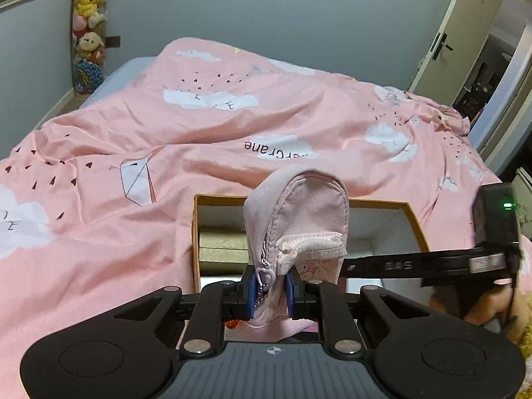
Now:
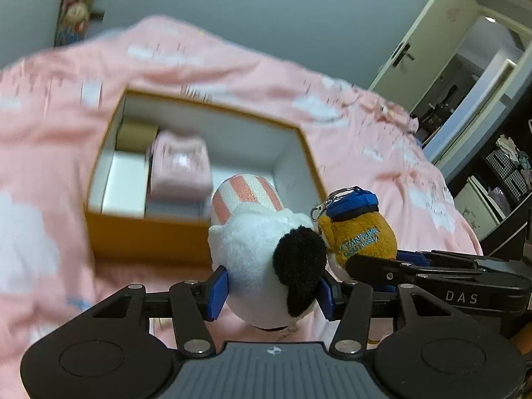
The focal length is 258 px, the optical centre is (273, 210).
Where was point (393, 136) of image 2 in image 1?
[454, 147]
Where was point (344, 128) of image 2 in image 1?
[416, 155]
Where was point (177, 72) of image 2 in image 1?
[234, 122]
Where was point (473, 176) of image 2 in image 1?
[521, 168]
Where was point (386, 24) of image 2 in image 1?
[418, 15]
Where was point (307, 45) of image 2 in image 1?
[343, 46]
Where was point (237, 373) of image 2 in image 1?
on the gripper
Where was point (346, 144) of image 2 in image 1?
[423, 178]
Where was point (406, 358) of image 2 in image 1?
on the gripper
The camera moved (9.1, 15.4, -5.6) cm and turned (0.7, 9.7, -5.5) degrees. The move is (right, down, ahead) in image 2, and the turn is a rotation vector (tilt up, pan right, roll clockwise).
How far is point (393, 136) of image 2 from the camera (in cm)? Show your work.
Match in image 1: (454, 147)
Lens distortion: too large to triangulate
Depth ≈ 107.0 cm
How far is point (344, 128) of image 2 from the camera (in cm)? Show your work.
Match in image 1: (416, 155)
Lens distortion: too large to triangulate
Depth ≈ 81.9 cm
